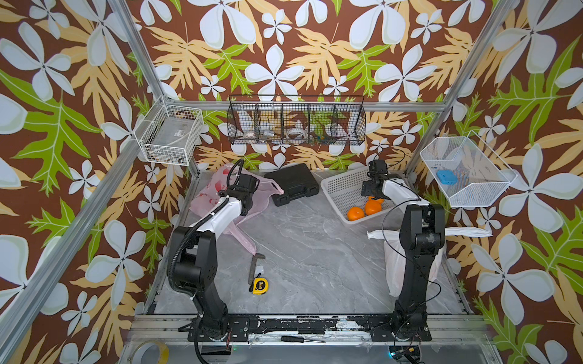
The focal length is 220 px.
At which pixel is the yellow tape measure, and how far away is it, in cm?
(260, 286), 82.3 cm
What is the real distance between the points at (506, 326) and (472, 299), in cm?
14.8
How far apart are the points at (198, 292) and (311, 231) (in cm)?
58.2
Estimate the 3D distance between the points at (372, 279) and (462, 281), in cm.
36.1
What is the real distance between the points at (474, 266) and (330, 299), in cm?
54.1
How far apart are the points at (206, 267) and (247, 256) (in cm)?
45.1
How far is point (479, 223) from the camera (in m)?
0.790
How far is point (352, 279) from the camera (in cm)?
86.8
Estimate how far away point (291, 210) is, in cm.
107.3
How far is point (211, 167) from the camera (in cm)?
125.3
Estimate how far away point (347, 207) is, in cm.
107.5
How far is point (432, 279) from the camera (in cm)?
83.5
